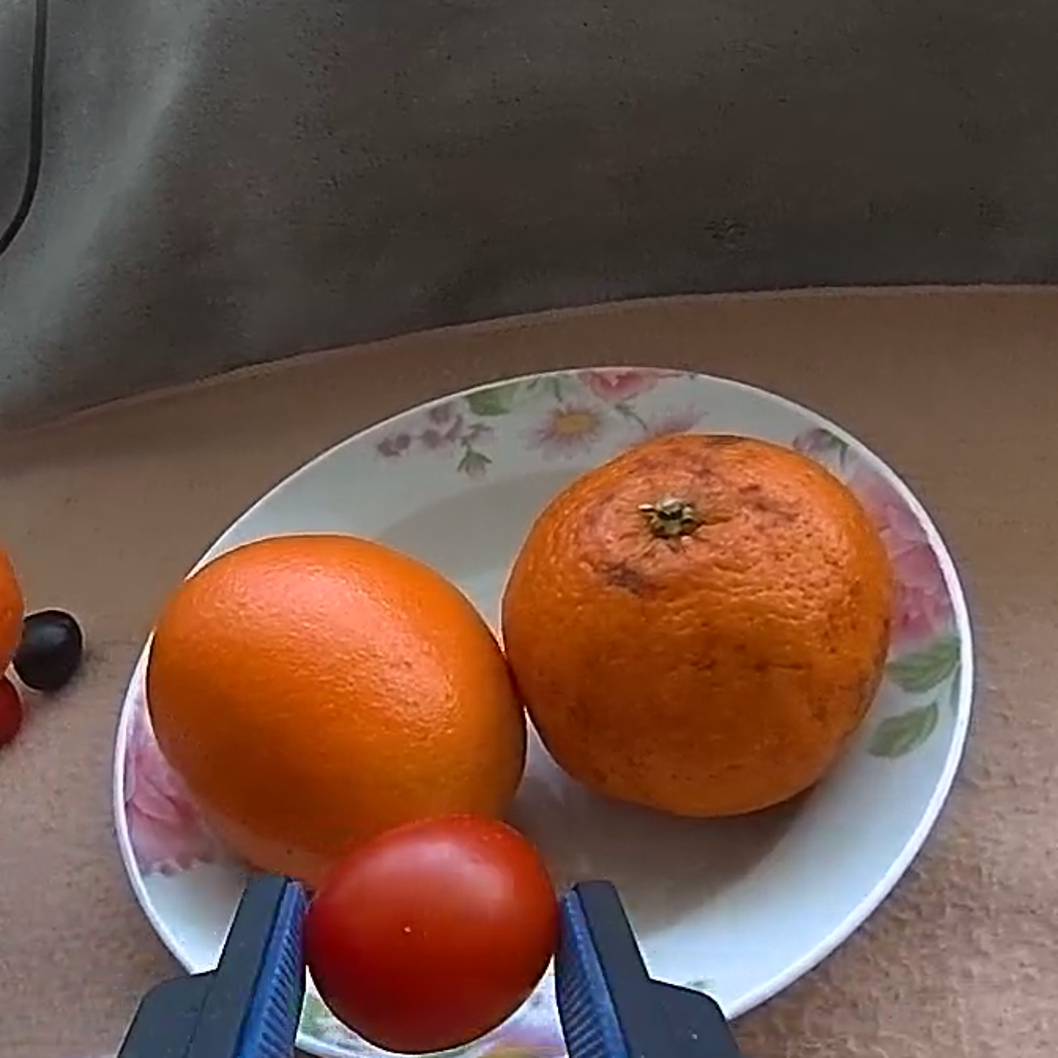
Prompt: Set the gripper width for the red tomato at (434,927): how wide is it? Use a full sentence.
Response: To fit around the red tomato at (434,927), the fingers should spread 3.1cm.

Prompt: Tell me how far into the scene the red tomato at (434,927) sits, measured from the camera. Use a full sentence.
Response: The camera is separated from the red tomato at (434,927) by 10.9cm.

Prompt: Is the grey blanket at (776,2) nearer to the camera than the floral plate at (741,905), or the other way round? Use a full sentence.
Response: Checking the floral plate at (741,905) against the grey blanket at (776,2), the one with less depth is the floral plate.

